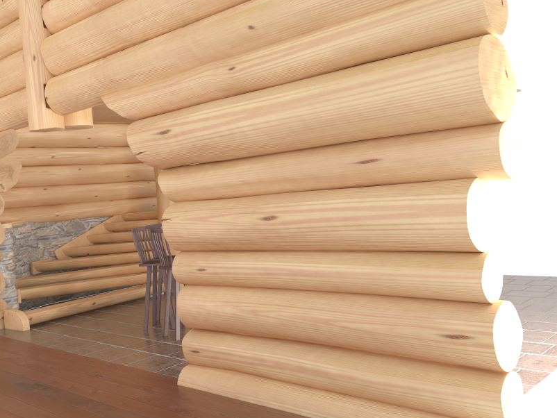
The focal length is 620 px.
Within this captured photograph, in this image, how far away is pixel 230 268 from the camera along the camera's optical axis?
16.6ft

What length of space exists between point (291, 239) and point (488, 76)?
181 cm

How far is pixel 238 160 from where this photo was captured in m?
5.17

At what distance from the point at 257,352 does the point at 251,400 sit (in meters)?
0.37

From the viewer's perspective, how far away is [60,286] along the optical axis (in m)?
9.57

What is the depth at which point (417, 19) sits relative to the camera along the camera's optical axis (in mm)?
3800

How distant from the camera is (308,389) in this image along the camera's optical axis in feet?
15.2

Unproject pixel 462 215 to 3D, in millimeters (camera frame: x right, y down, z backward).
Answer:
(1078, 38, -3649)

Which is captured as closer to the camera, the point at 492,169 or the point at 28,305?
the point at 492,169

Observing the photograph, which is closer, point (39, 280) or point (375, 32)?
point (375, 32)

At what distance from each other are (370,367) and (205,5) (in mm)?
3179

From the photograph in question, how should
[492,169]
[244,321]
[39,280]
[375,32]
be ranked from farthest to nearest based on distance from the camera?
[39,280]
[244,321]
[375,32]
[492,169]

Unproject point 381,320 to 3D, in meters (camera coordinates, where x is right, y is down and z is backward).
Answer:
(0.68, 0.73, -4.10)

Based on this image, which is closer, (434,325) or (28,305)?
(434,325)

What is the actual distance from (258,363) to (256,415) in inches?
17.4

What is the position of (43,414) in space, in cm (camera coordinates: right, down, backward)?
(-192, 168, -499)

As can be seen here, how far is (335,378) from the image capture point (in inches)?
174

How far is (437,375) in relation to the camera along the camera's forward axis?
393 cm

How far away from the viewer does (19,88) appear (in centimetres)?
763

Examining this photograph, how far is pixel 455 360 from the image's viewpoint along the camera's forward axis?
12.6 ft

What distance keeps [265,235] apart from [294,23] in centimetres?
160

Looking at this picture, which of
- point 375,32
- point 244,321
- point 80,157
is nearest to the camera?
point 375,32

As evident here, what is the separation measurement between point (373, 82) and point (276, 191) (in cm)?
129
